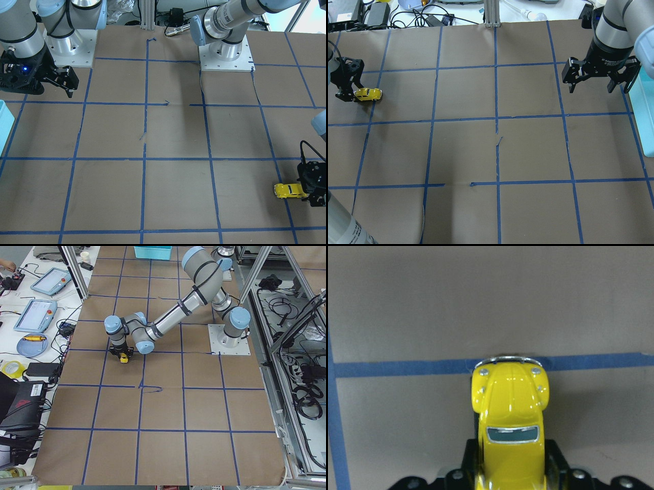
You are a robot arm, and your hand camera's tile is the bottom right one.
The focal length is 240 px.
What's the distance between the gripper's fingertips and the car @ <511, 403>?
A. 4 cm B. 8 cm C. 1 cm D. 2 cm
A
